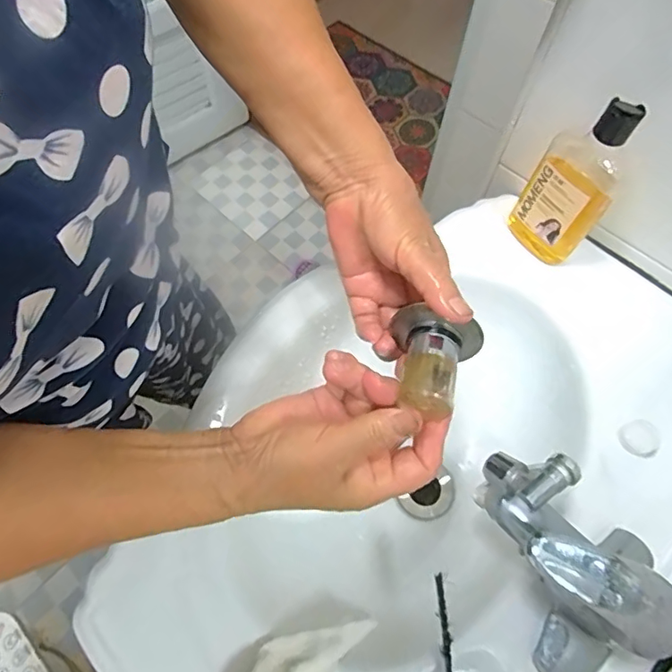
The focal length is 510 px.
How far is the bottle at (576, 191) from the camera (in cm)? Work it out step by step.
Endpoints: (626, 101), (533, 256)
Real size ≈ 16.7 cm
Apparent size = √((626 - 533)² + (256 - 101)²) = 181 px
Distance from the camera = focal length × real size / apparent size = 510 × 16.7 / 181 = 47.1 cm
